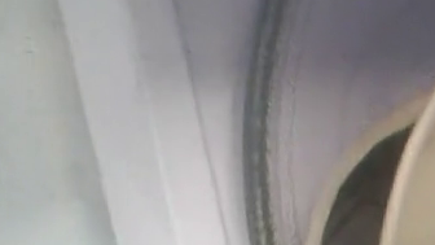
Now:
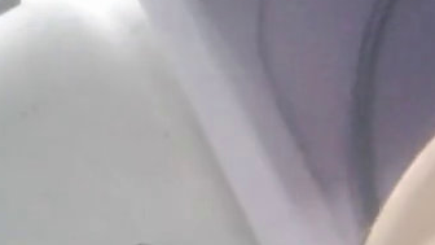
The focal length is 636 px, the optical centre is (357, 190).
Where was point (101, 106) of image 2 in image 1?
out of view
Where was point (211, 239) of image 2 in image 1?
[24, 118]
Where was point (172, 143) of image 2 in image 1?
out of view
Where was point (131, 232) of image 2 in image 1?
out of view
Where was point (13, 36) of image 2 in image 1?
out of view
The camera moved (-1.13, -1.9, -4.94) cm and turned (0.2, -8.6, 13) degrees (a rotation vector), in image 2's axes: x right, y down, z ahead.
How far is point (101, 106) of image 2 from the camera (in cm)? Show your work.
Same point in image 1: out of view, so can't triangulate
Estimated depth ≈ 22.7 cm
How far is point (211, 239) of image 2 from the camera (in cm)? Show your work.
Same point in image 1: (24, 118)
Lens distortion: small
Without the rotation = (24, 118) rotated by (-0.2, 8.6, -13) degrees = (130, 186)
Shift in x = 130 - 211 = -81 px
Pixels from centre = 130 - 357 = -227 px
Depth = (focal length × move right - pixels from centre × move ahead) / shift = (636 × (-1.13) - (-227) × (-4.94)) / (-81) = (-718.68 - 1121.38) / (-81) = -1840.06 / (-81) = 22.7 cm
